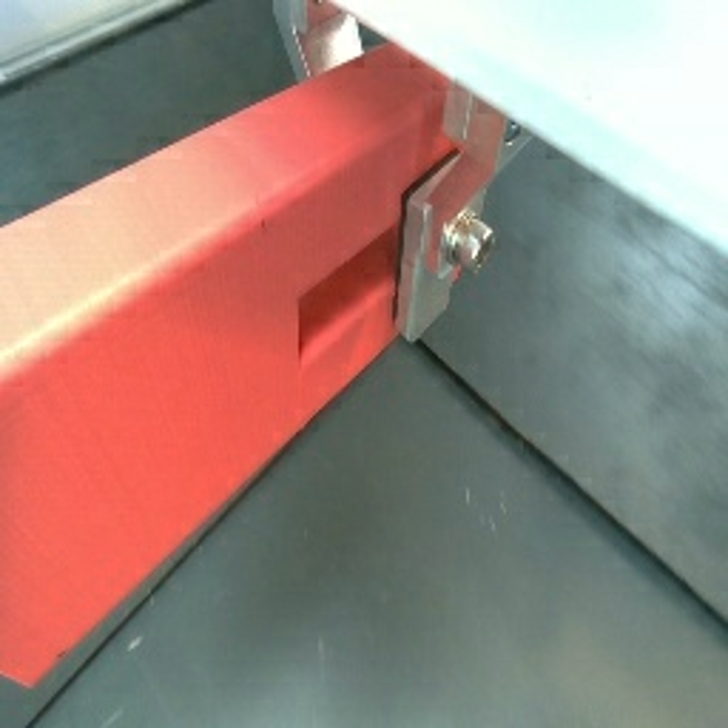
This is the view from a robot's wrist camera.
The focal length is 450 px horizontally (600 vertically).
Given 22 centimeters, is the spot at pixel (644, 388) nearer the camera than that? Reply YES or NO.
NO
Please report the distance between the lens and the spot at pixel (197, 38). (in cm)
approximately 26.9 centimeters
I need to know: is the spot at pixel (257, 248) nearer the camera than the spot at pixel (356, 274) is? Reply YES or NO.
YES
Give the depth of the spot at pixel (81, 257) relative to the camera. (in cm)
approximately 8.2 centimeters
I want the one farther from the camera, the spot at pixel (63, 154) or the spot at pixel (510, 456).
the spot at pixel (510, 456)
